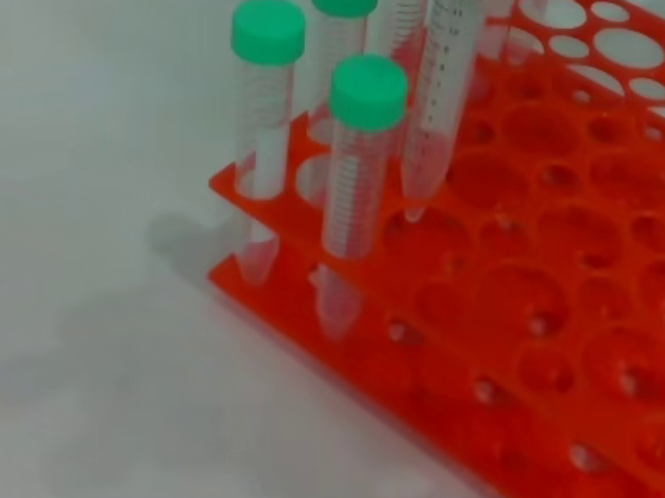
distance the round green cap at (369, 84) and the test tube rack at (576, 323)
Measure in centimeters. 9.7 cm
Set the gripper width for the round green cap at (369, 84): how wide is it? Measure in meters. 0.020 m
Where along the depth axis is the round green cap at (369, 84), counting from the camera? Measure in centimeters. 26.4 cm
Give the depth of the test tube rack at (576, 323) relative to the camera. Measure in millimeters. 299 mm
